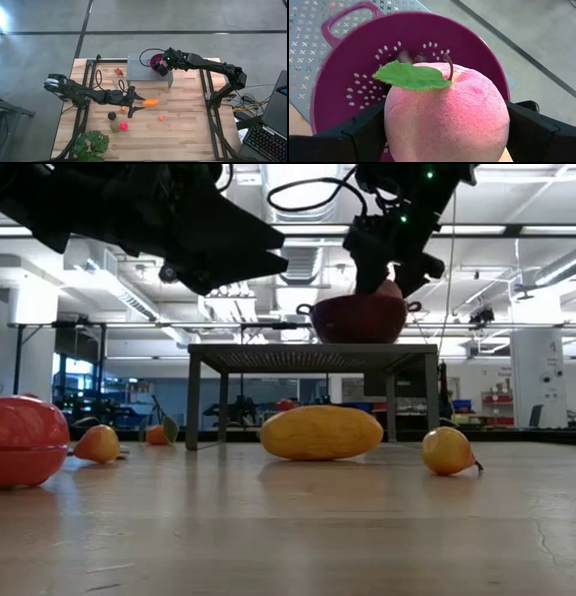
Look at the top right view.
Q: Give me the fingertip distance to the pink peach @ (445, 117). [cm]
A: I'd put it at 3.7 cm.
